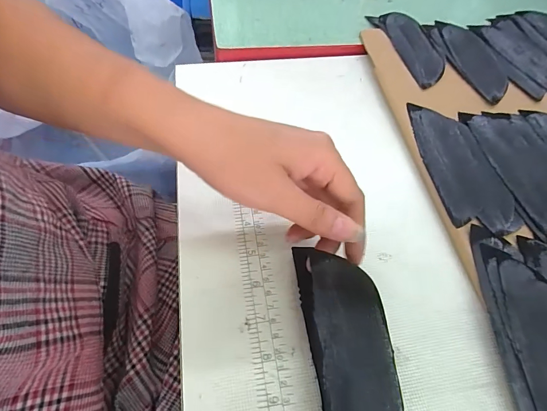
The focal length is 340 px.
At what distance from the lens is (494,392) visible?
221 millimetres

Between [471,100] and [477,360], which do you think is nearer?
[477,360]

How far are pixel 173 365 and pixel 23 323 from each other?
131 millimetres

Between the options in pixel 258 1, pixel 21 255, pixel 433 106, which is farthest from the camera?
pixel 258 1

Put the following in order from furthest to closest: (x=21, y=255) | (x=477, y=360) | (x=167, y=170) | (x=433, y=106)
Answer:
(x=167, y=170)
(x=433, y=106)
(x=477, y=360)
(x=21, y=255)

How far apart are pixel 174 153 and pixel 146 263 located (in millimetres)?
159

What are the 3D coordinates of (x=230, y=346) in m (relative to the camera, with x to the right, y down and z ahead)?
(-0.029, 0.094, 0.228)

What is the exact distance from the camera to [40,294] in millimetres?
209

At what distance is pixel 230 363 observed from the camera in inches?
8.78

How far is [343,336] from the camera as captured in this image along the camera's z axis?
0.691 feet

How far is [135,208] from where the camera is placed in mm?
354

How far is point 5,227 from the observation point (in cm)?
19.1

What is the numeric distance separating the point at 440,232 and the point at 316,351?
0.146 m

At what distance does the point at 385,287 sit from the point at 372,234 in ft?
0.148

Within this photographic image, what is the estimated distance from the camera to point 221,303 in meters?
0.240

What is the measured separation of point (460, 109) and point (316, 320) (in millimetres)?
264

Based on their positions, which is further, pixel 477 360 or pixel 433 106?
pixel 433 106

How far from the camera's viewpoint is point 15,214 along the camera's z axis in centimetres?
20.2

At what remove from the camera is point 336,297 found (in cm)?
22.0

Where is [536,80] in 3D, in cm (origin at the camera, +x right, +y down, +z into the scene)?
(28.3, -13.5, 36.5)

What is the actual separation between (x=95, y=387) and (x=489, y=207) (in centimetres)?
33.0

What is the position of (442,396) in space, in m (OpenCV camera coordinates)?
(0.108, 0.123, 0.218)

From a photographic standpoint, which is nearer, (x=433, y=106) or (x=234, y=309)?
(x=234, y=309)
